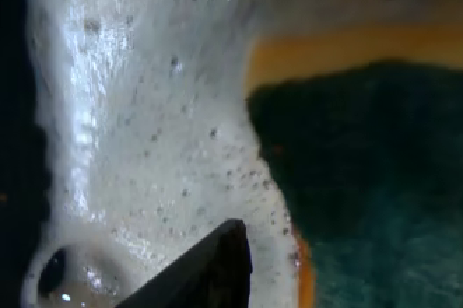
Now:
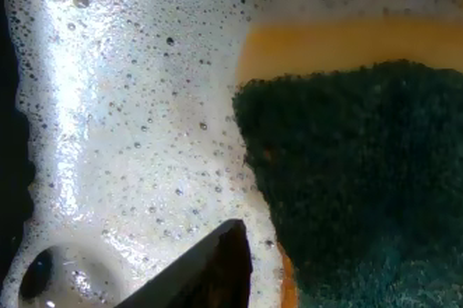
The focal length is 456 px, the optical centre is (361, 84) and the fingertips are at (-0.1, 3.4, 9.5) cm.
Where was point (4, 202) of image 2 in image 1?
[24, 205]
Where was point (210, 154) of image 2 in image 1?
[220, 159]
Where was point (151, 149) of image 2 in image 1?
[160, 156]
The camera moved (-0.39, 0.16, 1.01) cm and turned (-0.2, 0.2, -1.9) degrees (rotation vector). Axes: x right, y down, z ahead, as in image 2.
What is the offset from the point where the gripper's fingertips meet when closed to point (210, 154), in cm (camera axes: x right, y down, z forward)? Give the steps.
Match in image 1: (220, 159)
Lens distortion: small
Corrected for the turn = (220, 159) rotated by (0.2, -0.2, 1.9) degrees = (216, 153)
Disparity in x = 216 − 210 = 6 px, too small to triangulate
Depth ≈ 10.0 cm
Right of the camera = (x − centre x) × depth / focal length = (210 − 361) × 10.0 / 456 = -3.3 cm
Down from the camera = (y − centre y) × depth / focal length = (154 − 84) × 10.0 / 456 = 1.5 cm
From the fingertips = (right, down, depth) − fingertips = (-3.3, 1.5, 10.0) − (-0.1, 3.4, 9.5) = (-3.2, -1.9, 0.5) cm
If I closed now, would that point be between the fingertips? maybe
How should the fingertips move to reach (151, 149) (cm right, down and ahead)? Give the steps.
Match in image 1: (160, 156)
Lens distortion: small
Corrected for the turn = (160, 156) rotated by (0.2, -0.2, 1.9) degrees = (156, 148)
Disparity in x = 156 − 151 = 5 px, too small to triangulate
Depth ≈ 10.0 cm
Right of the camera = (x − centre x) × depth / focal length = (151 − 361) × 10.0 / 456 = -4.6 cm
Down from the camera = (y − centre y) × depth / focal length = (149 − 84) × 10.0 / 456 = 1.4 cm
From the fingertips = (right, down, depth) − fingertips = (-4.6, 1.4, 10.0) − (-0.1, 3.4, 9.5) = (-4.5, -2.0, 0.5) cm
If I closed now, would that point be between the fingertips? maybe
